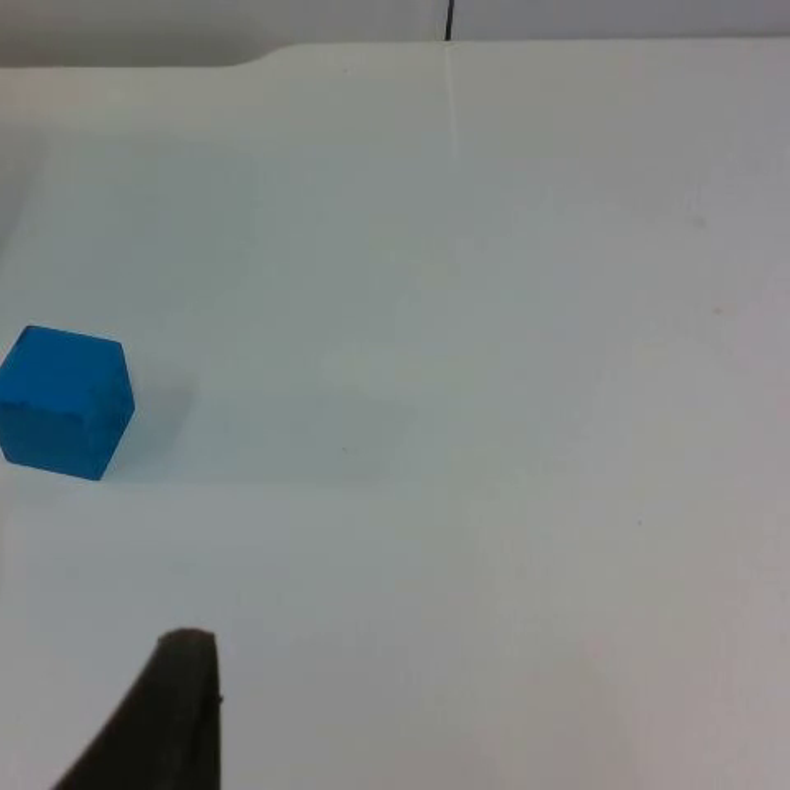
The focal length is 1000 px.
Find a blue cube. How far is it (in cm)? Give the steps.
Position in the image: (58, 400)
Endpoints: (45, 469), (72, 333)
Apparent size = sqrt((72 - 45)^2 + (469 - 333)^2) = 139 px
Actual size ≈ 6.6 cm
Depth = focal length * actual size / apparent size = 1000 * 6.6 / 139 = 47.5 cm
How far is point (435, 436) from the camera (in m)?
0.488
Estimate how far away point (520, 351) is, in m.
0.522
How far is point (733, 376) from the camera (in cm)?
50.6
